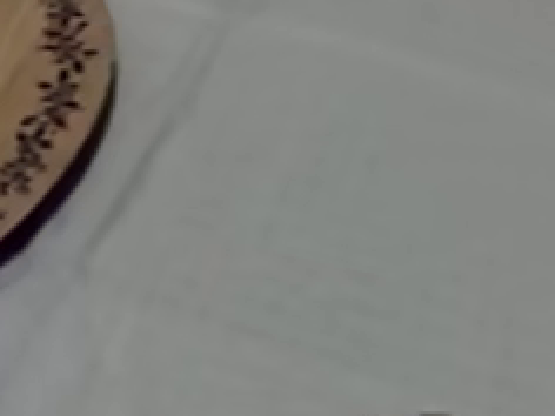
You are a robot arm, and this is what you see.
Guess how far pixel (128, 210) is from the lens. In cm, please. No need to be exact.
It's roughly 35 cm from the lens.
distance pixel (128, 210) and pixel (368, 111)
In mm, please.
Looks like 120 mm.
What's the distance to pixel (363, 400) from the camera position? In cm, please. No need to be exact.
I'd estimate 30 cm.
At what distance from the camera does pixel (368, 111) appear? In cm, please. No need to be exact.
Pixel (368, 111) sits about 40 cm away.
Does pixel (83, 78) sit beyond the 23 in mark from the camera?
no
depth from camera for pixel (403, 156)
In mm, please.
Maybe 388 mm.
